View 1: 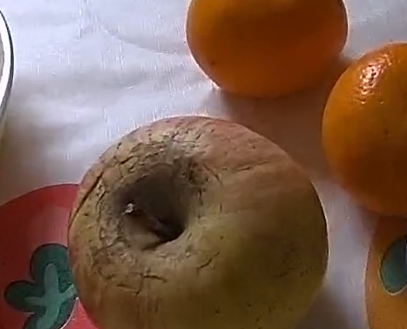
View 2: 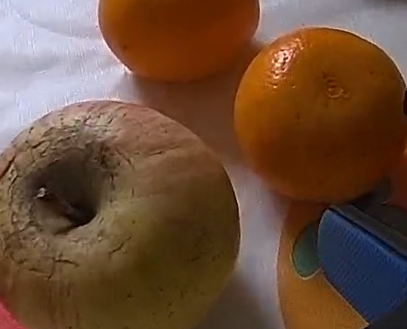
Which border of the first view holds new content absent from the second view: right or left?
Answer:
Left
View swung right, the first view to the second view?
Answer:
Yes
